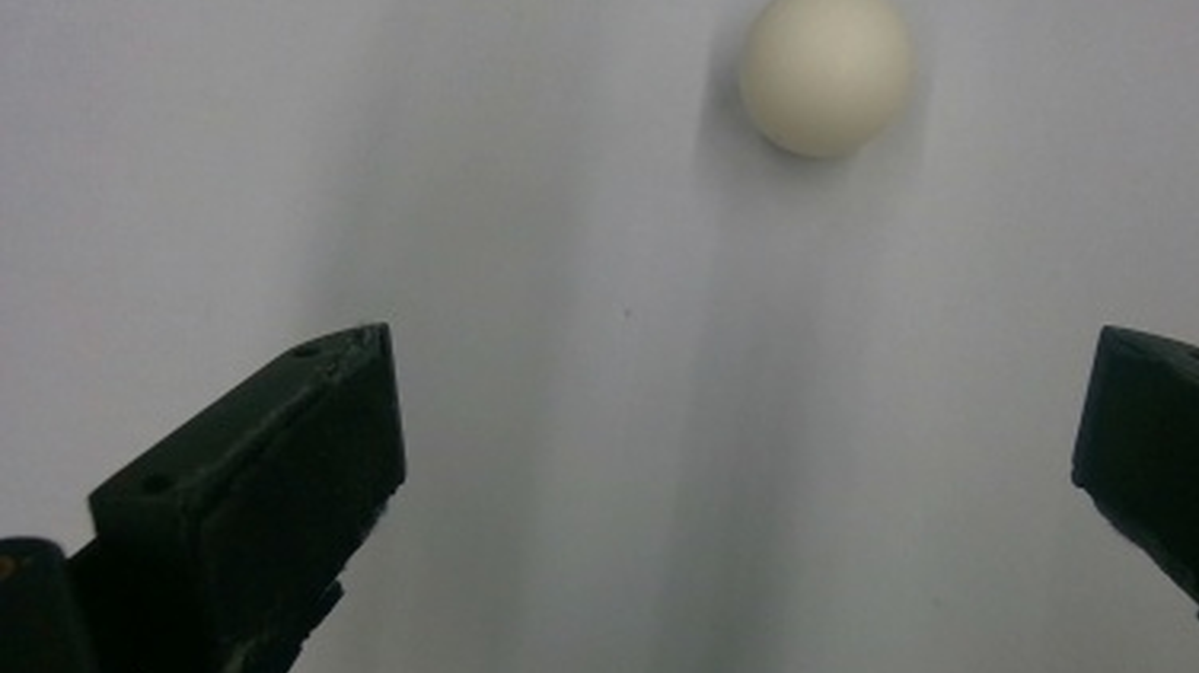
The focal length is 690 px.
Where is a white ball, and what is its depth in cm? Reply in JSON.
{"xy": [827, 46], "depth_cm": 15.0}
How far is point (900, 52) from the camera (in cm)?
15.5
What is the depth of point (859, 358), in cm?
18.1
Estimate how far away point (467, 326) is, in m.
0.198
